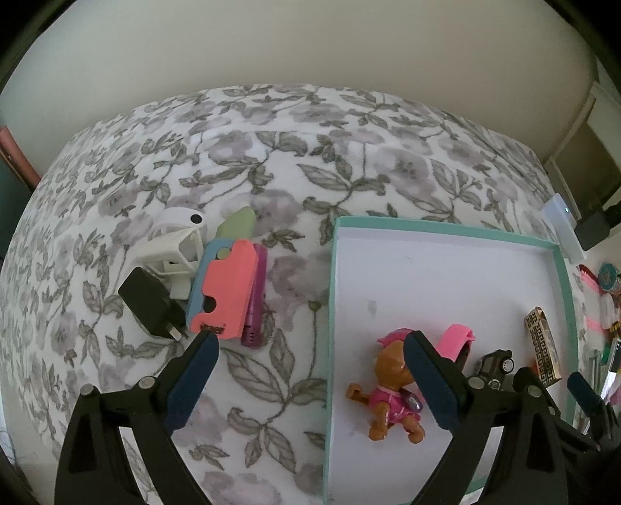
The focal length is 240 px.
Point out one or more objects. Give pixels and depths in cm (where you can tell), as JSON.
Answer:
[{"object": "pink band", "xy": [458, 337]}, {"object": "teal-rimmed white tray", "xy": [336, 271]}, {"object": "black plug", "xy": [151, 303], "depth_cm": 14.4}, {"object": "coral-and-blue toy", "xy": [223, 288], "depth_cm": 14.5}]

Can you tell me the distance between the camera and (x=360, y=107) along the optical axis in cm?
28.7

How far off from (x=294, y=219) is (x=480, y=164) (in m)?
0.274

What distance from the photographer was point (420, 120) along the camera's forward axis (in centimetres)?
27.8

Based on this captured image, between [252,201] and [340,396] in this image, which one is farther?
[252,201]

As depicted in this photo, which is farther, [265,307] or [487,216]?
[487,216]

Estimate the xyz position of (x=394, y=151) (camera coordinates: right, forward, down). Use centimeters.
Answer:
(9.4, 23.0, -12.8)

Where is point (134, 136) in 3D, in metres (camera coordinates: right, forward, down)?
(-0.316, 0.294, -0.235)

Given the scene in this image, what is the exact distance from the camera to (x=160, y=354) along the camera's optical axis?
6.44 inches

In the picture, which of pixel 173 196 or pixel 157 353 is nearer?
pixel 157 353

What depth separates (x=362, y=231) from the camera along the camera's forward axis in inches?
7.42

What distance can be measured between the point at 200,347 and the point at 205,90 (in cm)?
47.0

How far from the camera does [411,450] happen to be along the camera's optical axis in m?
0.130

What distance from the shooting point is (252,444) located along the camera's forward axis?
0.454 feet

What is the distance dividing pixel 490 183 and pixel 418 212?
14.5cm

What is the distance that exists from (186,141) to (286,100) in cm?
15.9

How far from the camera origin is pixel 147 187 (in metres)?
0.232

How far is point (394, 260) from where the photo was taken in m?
0.190
